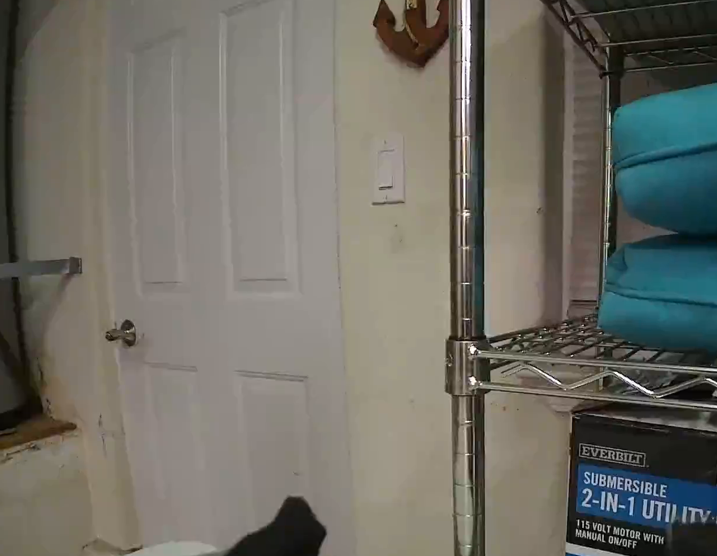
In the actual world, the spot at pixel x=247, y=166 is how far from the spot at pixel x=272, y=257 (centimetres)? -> 20.6 centimetres
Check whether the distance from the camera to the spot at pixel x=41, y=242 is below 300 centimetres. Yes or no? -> Yes
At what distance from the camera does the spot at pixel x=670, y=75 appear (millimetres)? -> 760 millimetres
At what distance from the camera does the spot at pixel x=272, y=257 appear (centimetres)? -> 128.6 centimetres
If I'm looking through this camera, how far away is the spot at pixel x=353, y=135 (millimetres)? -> 1104 millimetres
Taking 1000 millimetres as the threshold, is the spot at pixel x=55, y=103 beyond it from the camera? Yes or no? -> Yes
